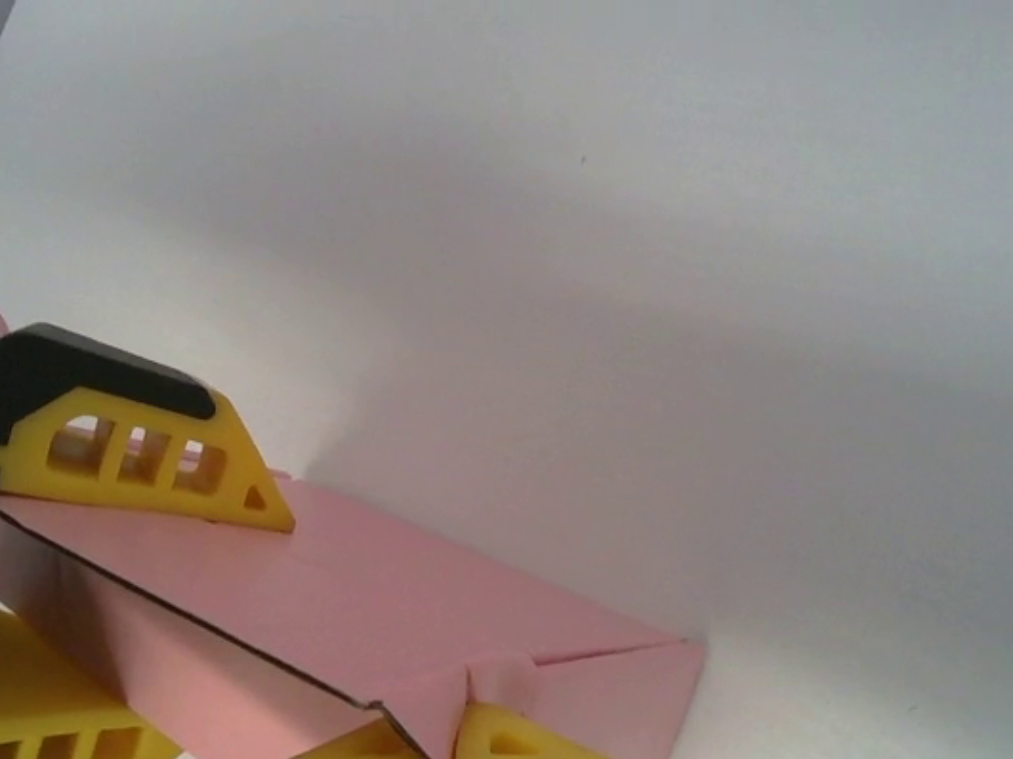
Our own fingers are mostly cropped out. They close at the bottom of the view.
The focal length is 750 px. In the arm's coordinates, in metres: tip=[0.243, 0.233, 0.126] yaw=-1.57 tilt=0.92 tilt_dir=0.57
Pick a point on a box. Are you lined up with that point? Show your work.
Box: pixel (376, 592)
Spot straight below the gripper: (604, 718)
Offset right in the image: about -0.025 m
Offset up in the image: about 0.021 m
Image right, in the arm's axes = (cos(yaw), sin(yaw)) = (cos(-1.57), sin(-1.57)) = (0.001, -1.000)
Image up, in the arm's axes = (-sin(yaw), cos(yaw)) = (1.000, 0.001)
Move = offset right * image right + offset up * image up = -0.025 * (0.001, -1.000) + 0.021 * (1.000, 0.001) = (0.021, 0.025) m
Goal = tip + move = (0.243, 0.233) + (0.021, 0.025) = (0.264, 0.258) m
Length of the move = sqrt(0.021^2 + 0.025^2) = 0.033 m
Lined up (within 0.02 m)? 0.033 >= 0.02, so no
